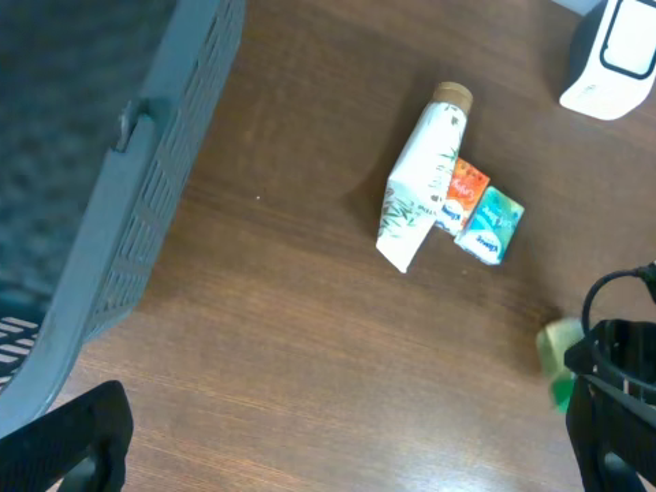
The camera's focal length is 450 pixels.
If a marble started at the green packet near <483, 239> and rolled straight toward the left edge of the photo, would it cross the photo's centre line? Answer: yes
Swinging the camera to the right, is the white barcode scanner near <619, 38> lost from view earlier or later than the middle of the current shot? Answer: later
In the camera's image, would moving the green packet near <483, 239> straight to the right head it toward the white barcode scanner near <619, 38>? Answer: yes
